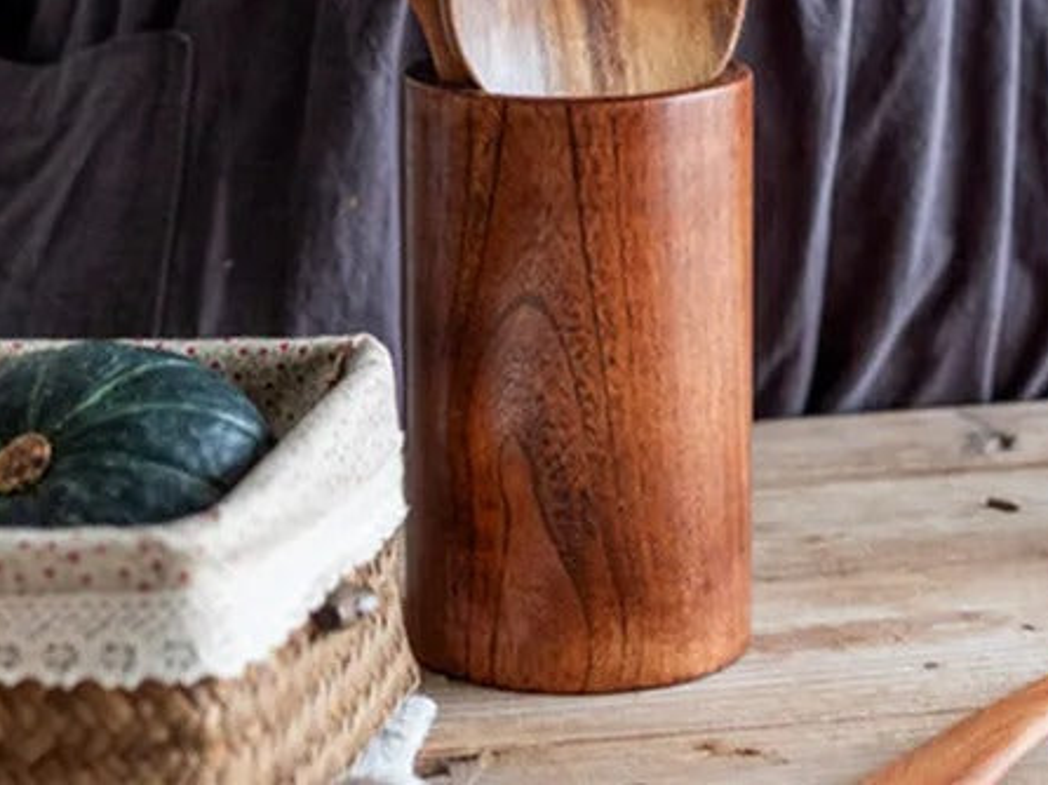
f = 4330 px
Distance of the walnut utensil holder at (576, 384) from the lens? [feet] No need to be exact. 4 feet.
